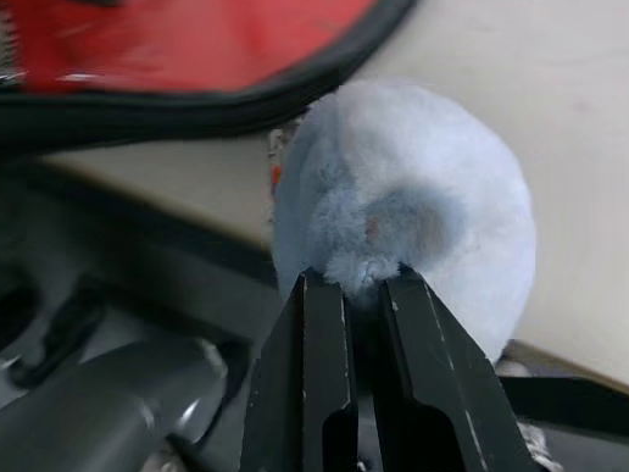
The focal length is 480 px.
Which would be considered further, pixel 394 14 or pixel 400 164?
pixel 394 14

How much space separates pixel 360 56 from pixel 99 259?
785 mm

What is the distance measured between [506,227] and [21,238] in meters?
0.922

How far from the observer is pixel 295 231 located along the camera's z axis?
9.7cm

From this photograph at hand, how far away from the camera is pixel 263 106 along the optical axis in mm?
168

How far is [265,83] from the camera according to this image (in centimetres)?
16.8

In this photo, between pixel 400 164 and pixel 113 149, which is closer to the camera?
pixel 400 164

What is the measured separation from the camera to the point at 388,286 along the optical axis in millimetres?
84

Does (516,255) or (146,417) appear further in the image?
(146,417)

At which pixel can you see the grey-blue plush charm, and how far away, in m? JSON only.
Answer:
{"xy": [404, 205], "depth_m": 0.088}

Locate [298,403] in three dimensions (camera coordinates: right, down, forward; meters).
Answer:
(-0.002, 0.021, 0.062)

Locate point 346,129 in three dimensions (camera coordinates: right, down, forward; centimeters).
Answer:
(0.6, -2.1, 9.7)

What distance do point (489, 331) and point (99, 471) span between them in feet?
0.855

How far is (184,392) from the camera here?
0.393 m

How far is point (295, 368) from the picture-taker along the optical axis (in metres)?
0.067

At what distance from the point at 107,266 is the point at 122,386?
0.566 meters

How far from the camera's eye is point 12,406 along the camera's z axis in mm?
288

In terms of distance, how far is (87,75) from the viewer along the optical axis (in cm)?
15.2
